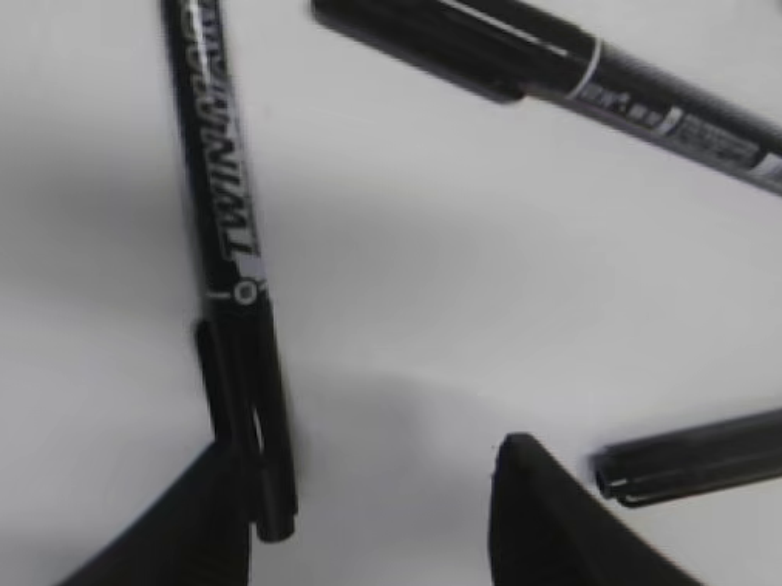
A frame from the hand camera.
the black pen at (235, 333) vertical displacement from TCP boresight, wrist camera: 2.1 cm up.
distance, fingertips to the black marker at (741, 452): 7.7 cm.
end effector to the black pen at (235, 333) axial: 1.9 cm.
